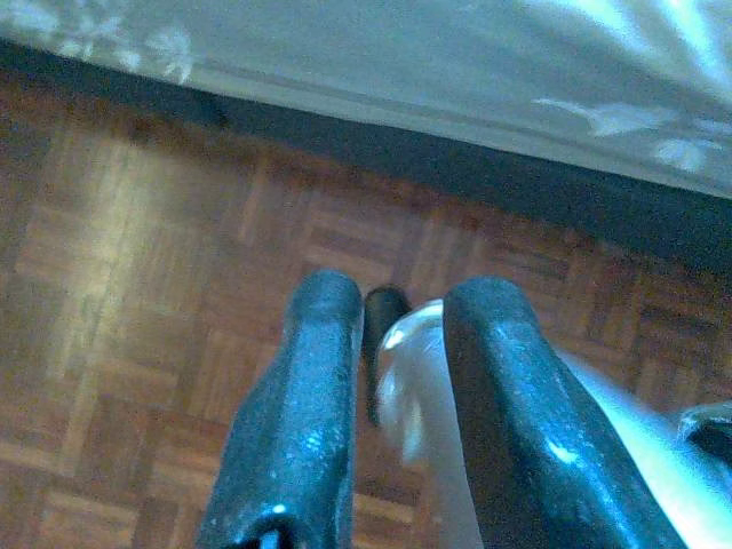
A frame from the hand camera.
Comparing how far point (302, 305) and point (178, 285) are from the camera, the nearer is point (302, 305).
The range from the camera to point (296, 220) is 62.7 centimetres.
The z-distance from the camera to point (71, 313) is 62.1 centimetres.
The z-distance from the camera to point (618, 337) is 64.4 centimetres.
